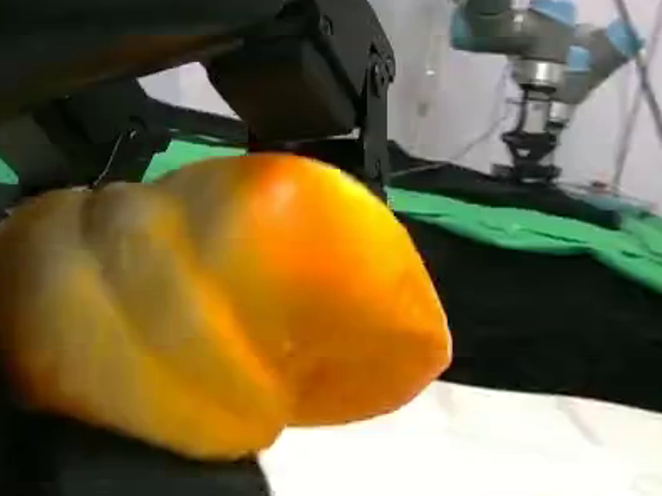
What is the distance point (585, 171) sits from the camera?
6.322 ft

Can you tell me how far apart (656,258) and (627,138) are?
4.652 feet

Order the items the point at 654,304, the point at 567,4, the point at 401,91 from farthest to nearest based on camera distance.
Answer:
the point at 401,91 > the point at 567,4 > the point at 654,304

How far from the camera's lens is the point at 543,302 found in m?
0.647

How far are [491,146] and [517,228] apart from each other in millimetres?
1384

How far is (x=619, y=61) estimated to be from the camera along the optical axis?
1231 mm

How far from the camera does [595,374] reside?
2.160 ft

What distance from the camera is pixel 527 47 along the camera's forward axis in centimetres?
103.5

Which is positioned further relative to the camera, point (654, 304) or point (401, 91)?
point (401, 91)

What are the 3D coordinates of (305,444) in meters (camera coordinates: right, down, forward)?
(-0.013, 0.100, 0.343)

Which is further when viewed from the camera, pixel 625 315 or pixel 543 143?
pixel 543 143

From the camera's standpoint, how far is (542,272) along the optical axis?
0.646 m

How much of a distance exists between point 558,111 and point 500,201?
12.61 inches

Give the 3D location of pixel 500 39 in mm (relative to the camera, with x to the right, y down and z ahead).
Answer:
(269, -334, 1042)

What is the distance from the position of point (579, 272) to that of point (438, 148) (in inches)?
53.13

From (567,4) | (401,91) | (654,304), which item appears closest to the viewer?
(654,304)

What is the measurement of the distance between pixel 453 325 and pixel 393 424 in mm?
265

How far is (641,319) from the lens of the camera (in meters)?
0.653

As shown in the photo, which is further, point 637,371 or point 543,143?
point 543,143

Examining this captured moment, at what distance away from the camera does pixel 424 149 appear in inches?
76.59

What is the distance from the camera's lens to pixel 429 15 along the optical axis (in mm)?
1836

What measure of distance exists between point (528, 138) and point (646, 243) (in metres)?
0.343

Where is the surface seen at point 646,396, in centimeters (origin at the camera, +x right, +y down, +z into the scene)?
(30.4, 14.3, 66.3)
